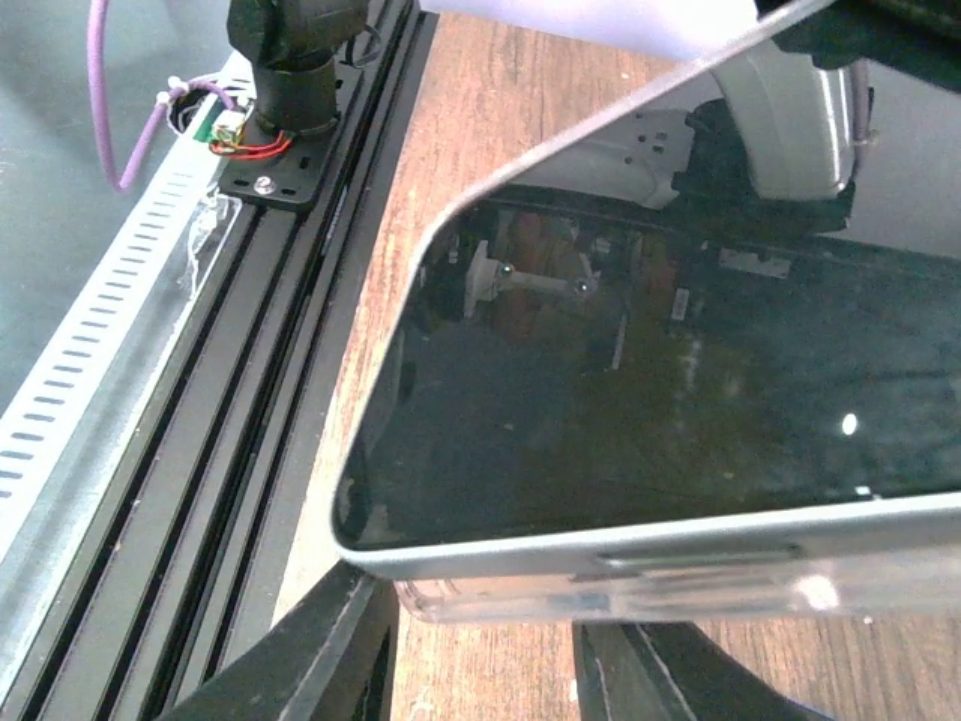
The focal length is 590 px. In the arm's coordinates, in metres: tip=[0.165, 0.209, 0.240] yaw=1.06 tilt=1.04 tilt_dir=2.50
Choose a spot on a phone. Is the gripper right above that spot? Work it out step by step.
Phone: pixel (676, 353)
Going straight down, the gripper lands at: (487, 572)
Error right in the image: about 0.005 m
Error up in the image: about 0.005 m
Image right, in the arm's axes = (cos(yaw), sin(yaw)) = (cos(1.06), sin(1.06)) = (0.489, 0.872)
Image up, in the arm's axes = (-sin(yaw), cos(yaw)) = (-0.872, 0.489)
Move = error right * image right + error up * image up = 0.005 * (0.489, 0.872) + 0.005 * (-0.872, 0.489) = (-0.002, 0.007) m
New position = tip + move = (0.165, 0.209) + (-0.002, 0.007) = (0.163, 0.216) m
Distance to move = sqrt((-0.002)^2 + 0.007^2) = 0.007 m
Lined up (within 0.02 m)? 0.007 < 0.02, so yes
